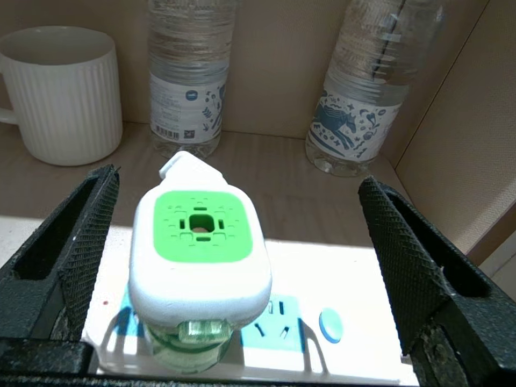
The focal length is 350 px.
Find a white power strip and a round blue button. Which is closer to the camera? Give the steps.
White power strip: pixel (325, 276), depth ~ 25.0 cm
Round blue button: pixel (330, 320), depth ~ 19.1 cm
Compare the depths: 19.1 < 25.0
Closer to the camera: round blue button
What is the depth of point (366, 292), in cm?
24.2
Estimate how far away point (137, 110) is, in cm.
37.7
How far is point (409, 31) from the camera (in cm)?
25.9
